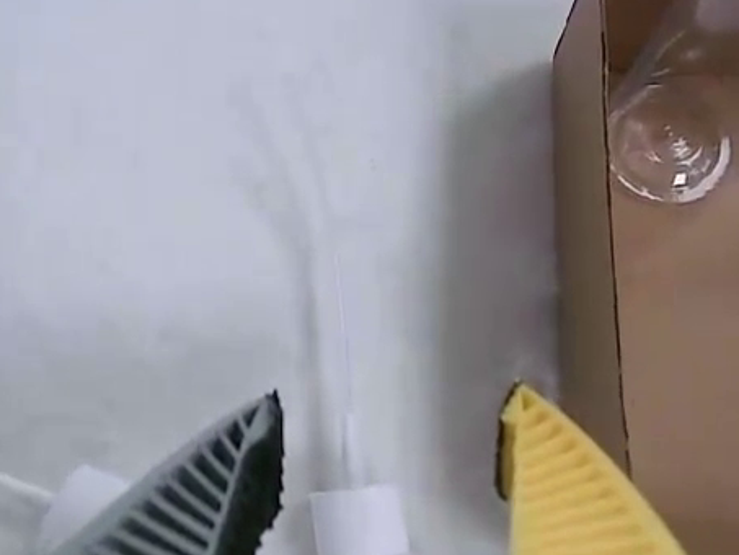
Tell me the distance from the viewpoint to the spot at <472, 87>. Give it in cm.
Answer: 23.1
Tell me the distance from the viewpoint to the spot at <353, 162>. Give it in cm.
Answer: 22.1
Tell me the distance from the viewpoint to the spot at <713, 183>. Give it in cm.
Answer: 22.2
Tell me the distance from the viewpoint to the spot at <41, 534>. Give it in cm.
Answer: 17.8
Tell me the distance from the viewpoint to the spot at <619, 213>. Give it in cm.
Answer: 21.8
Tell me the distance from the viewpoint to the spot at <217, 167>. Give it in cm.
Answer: 21.8
